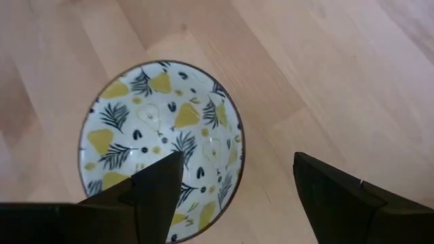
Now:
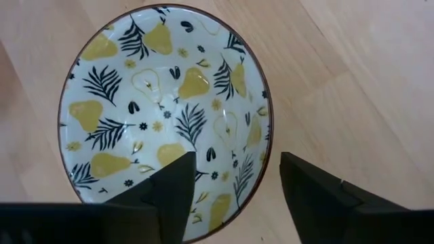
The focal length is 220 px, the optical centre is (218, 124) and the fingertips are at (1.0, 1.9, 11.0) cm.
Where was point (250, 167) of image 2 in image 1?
[229, 180]
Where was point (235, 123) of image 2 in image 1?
[219, 147]
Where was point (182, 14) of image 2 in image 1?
[180, 67]
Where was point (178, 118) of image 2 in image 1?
[173, 143]
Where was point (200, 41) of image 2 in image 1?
[192, 85]
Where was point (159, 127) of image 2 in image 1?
[158, 150]
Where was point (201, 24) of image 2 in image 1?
[193, 75]
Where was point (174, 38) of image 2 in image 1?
[173, 83]
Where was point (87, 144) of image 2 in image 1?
[99, 164]
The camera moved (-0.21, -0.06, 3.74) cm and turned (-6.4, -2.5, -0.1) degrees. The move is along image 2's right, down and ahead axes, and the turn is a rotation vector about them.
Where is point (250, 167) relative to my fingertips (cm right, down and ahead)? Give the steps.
In image 1: (229, 180)
Lens distortion: small
Without the rotation = (229, 180) rotated by (6.4, 2.5, 0.1) degrees = (238, 155)
Shift in x = 238 - 250 = -12 px
Pixels from centre = 238 - 218 = 20 px
Depth = (focal length * move right - pixels from centre * move ahead) / shift = (220 * (-0.21) - 20 * 3.74) / (-12) = (-46.2 - 74.8) / (-12) = -121 / (-12) = 10.1 cm
Right of the camera = (x - centre x) * depth / focal length = (250 - 218) * 10.1 / 220 = 1.5 cm
Down from the camera = (y - centre y) * depth / focal length = (167 - 124) * 10.1 / 220 = 2.0 cm
From the fingertips = (right, down, depth) - fingertips = (1.5, 2.0, 10.1) - (1.0, 1.9, 11.0) = (0.5, 0.1, -0.9) cm
Between the fingers? yes
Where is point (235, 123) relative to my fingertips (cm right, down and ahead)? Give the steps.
In image 1: (219, 147)
Lens distortion: small
Without the rotation = (219, 147) rotated by (6.4, 2.5, 0.1) degrees = (229, 122)
Shift in x = 229 - 235 = -6 px, too small to triangulate
Depth by eye: about 13.6 cm
Right of the camera = (x - centre x) * depth / focal length = (235 - 218) * 13.6 / 220 = 1.1 cm
Down from the camera = (y - centre y) * depth / focal length = (123 - 124) * 13.6 / 220 = -0.1 cm
From the fingertips = (right, down, depth) - fingertips = (1.1, -0.1, 13.6) - (1.0, 1.9, 11.0) = (0.1, -2.0, 2.6) cm
Between the fingers? no
